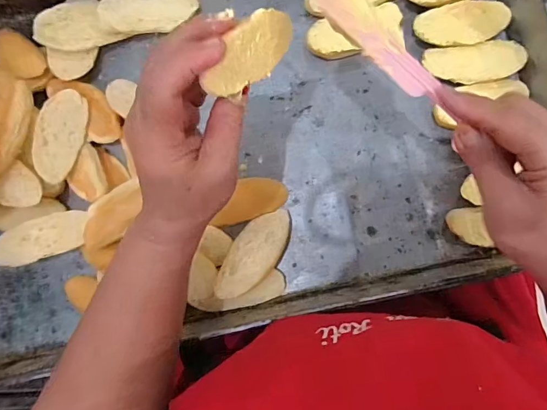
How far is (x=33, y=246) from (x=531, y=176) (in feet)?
1.360

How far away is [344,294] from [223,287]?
10.8 centimetres

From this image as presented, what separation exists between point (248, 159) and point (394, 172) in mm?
148

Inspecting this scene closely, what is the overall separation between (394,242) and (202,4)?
31.6cm

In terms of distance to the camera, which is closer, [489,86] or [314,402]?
[314,402]

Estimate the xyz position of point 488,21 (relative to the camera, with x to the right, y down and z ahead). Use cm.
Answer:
(21.4, -18.2, 36.9)

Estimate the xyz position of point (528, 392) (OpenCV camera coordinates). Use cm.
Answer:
(12.6, 9.2, 20.2)

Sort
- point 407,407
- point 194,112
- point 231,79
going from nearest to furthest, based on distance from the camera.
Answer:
point 407,407 < point 231,79 < point 194,112

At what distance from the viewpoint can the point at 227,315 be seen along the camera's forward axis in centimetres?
38.9

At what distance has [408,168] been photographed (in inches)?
15.64

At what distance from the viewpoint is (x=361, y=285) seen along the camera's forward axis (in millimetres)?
383

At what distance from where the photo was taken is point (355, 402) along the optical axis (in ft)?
0.712

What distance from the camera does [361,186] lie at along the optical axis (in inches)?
15.90

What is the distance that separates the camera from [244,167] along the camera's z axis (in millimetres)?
411

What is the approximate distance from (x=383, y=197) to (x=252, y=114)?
158 mm

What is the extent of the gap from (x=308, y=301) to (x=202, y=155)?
7.52 inches

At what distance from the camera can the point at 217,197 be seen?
252 millimetres

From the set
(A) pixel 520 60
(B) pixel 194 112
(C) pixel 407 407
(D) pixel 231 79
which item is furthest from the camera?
(A) pixel 520 60

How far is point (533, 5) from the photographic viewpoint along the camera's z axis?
0.335 metres

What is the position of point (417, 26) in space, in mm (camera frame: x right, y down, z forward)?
(143, -177, 374)

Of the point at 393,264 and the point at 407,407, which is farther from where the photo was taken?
the point at 393,264

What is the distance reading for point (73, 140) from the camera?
0.404 meters
